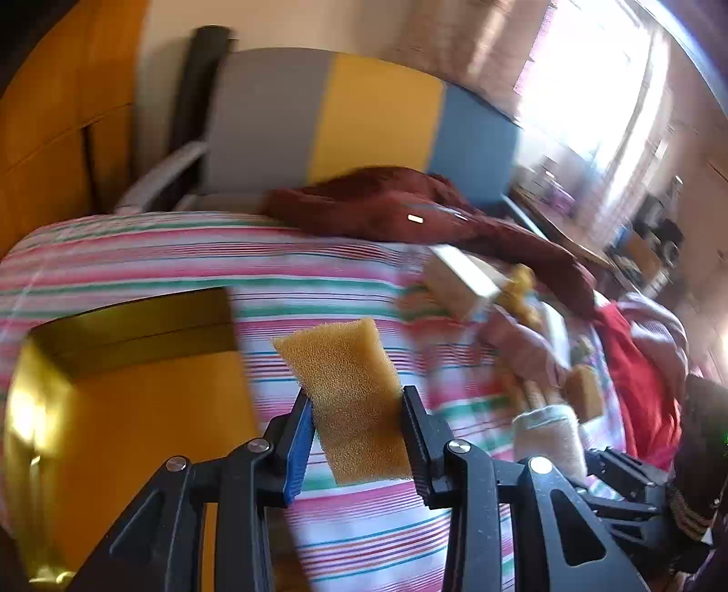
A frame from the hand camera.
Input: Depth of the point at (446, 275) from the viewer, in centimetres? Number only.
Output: 34.4
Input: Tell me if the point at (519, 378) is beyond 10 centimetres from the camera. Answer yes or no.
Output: yes
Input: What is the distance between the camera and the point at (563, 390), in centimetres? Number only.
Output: 29.9
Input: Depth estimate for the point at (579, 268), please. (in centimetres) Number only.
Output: 44.0
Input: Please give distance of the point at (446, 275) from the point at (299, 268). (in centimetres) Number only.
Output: 18.7
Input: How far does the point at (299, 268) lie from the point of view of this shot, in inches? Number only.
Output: 13.4
